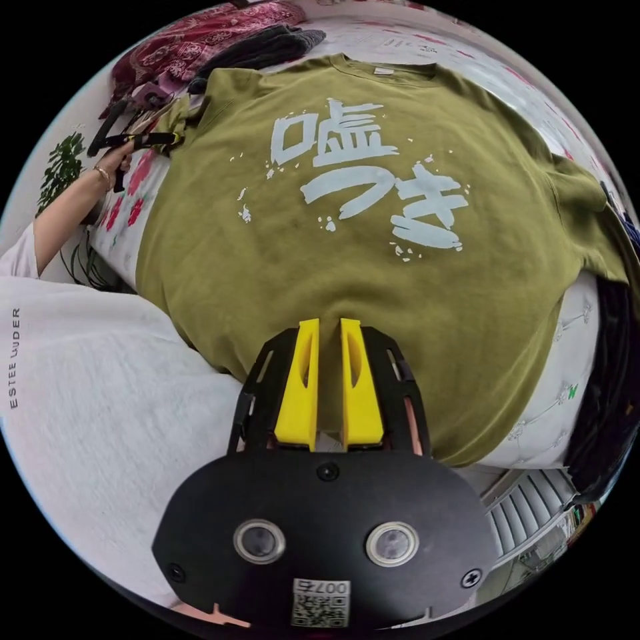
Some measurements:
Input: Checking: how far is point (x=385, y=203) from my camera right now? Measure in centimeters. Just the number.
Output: 11.6
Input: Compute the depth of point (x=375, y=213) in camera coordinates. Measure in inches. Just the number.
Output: 4.6
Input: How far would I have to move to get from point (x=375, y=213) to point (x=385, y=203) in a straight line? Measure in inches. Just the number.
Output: 0.5
